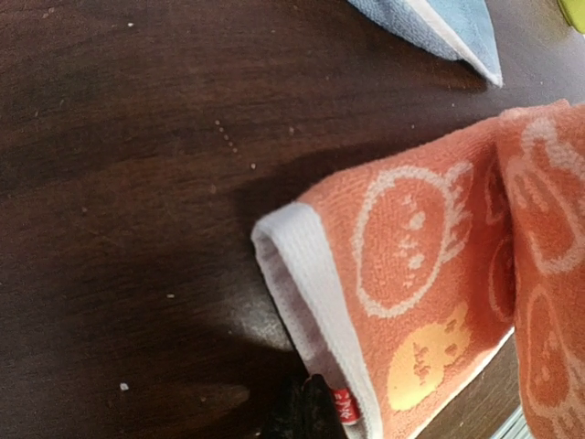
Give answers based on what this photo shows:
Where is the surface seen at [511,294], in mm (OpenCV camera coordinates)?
(108, 33, 130)

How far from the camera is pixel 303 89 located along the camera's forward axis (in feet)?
0.303

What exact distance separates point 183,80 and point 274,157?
0.116 feet

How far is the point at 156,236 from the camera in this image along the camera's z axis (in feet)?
0.247

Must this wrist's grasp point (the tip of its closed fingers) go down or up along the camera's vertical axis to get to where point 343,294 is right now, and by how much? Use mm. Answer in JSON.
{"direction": "up", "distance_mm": 35}

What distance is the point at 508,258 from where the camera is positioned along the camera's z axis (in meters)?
0.126

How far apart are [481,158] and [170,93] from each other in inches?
4.49

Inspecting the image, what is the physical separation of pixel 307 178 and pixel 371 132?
0.032 m

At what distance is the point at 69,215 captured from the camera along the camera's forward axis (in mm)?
64

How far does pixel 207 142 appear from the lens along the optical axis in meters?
0.080

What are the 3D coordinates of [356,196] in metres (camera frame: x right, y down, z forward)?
(0.015, -0.009, 0.081)

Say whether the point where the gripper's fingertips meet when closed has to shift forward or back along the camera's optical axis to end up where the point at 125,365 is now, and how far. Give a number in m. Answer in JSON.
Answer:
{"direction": "back", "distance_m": 0.022}

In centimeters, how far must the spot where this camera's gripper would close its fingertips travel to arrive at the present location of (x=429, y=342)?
5.3

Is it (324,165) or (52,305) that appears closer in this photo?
(52,305)

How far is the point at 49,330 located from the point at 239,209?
0.215 feet

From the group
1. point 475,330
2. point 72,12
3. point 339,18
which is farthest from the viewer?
point 475,330

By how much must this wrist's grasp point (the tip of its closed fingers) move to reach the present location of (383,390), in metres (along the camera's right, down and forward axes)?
(0.028, 0.004, 0.003)

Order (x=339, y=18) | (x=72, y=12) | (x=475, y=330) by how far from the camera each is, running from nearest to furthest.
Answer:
(x=72, y=12) < (x=339, y=18) < (x=475, y=330)

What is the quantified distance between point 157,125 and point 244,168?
0.028 m

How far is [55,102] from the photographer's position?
60 mm

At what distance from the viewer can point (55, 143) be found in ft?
0.202

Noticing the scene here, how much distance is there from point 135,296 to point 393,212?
77 mm

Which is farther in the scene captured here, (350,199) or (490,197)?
(490,197)

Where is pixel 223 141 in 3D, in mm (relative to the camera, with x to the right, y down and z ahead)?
(-22, -25, 82)

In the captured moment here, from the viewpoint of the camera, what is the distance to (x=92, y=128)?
2.59 inches

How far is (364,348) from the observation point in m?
0.089

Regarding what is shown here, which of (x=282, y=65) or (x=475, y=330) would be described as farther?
(x=475, y=330)
